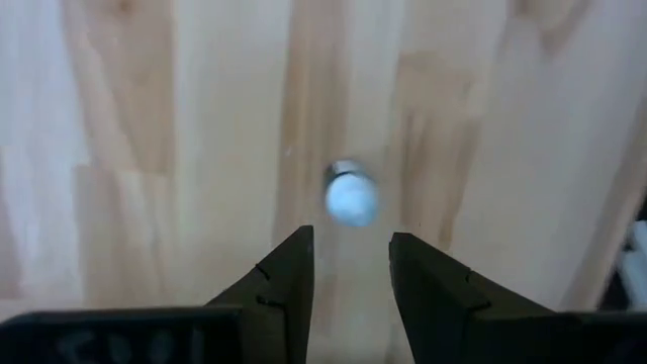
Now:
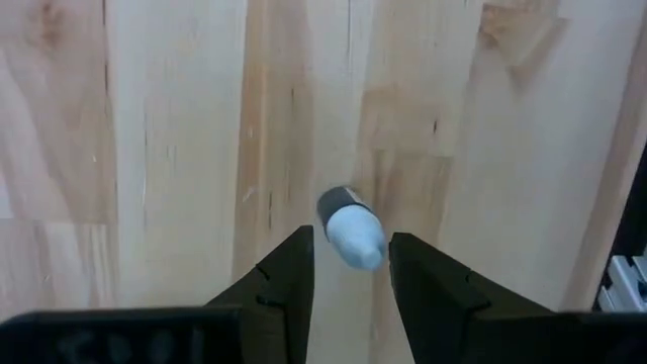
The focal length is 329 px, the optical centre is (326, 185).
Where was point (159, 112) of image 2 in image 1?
[213, 74]
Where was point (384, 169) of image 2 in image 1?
[415, 129]
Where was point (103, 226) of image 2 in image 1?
[163, 177]
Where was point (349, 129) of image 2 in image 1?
[383, 91]
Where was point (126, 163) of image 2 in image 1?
[185, 120]
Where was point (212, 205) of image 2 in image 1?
[258, 160]
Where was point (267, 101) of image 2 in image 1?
[309, 64]
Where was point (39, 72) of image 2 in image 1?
[114, 37]
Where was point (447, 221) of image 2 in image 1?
[473, 181]
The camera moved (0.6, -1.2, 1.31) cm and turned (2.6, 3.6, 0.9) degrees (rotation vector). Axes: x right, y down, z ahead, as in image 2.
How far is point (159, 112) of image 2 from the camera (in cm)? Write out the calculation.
In image 1: (213, 74)
Lens distortion: small
Corrected for the turn = (213, 74) rotated by (-2.6, -3.6, -0.9) degrees = (189, 90)
Disparity in x = 189 − 159 = 30 px
Pixels from centre = 189 − 326 = -137 px
Depth = (focal length × move right − pixels from centre × move ahead) / disparity = (329 × 0.6 − (-137) × 1.31) / 30 = (197.4 − (-179.47)) / 30 = 376.87 / 30 = 12.6 cm
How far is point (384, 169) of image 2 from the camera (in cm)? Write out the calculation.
In image 1: (415, 129)
Lens distortion: small
Corrected for the turn = (415, 129) rotated by (-2.6, -3.6, -0.9) degrees = (392, 144)
Disparity in y = 144 − 169 = -25 px
Pixels from centre = 144 − 185 = -41 px
Depth = (focal length × move down − pixels from centre × move ahead) / disparity = (329 × (-1.2) − (-41) × 1.31) / (-25) = (-394.8 − (-53.71)) / (-25) = -341.09 / (-25) = 13.6 cm
